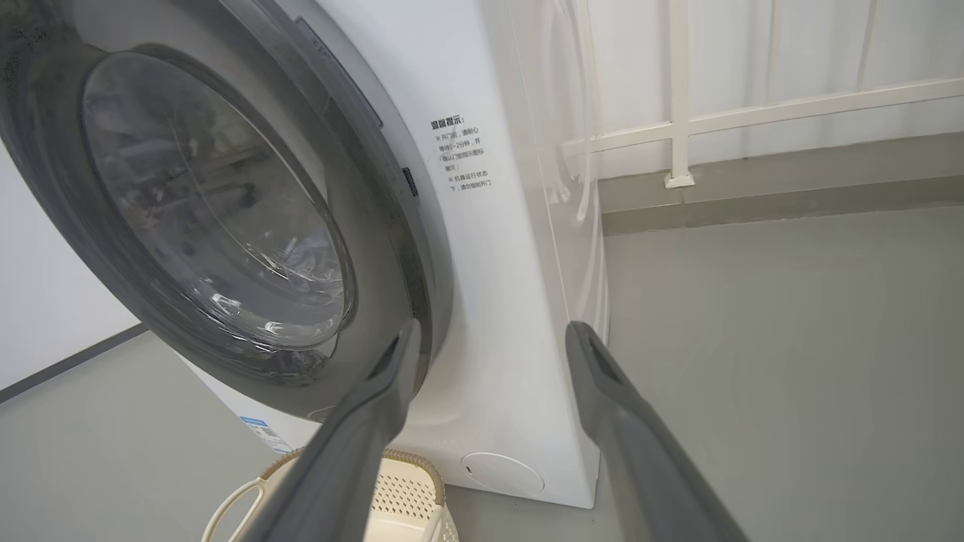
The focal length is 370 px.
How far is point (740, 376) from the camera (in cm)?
53.2
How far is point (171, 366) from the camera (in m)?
1.012
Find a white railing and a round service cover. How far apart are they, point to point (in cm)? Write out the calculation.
White railing: pixel (677, 128), depth ≈ 83.5 cm
Round service cover: pixel (501, 473), depth ≈ 43.2 cm
Difference across the image ≈ 71.0 cm
Depth difference = 83.5 − 43.2 = 40.3 cm
Straight-line distance = √(difference across the image² + depth difference²) = √(71.0² + 40.3²) = 81.6 cm
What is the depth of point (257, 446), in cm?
69.9
